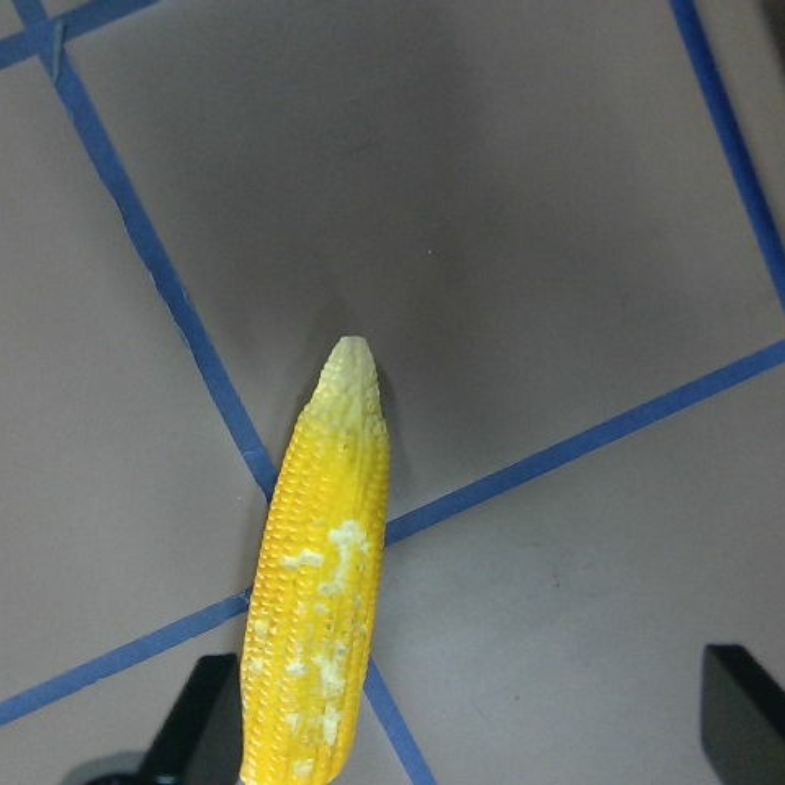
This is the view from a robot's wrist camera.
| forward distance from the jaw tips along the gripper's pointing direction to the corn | 11.9 cm. |
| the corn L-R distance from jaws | 4.8 cm to the left. |
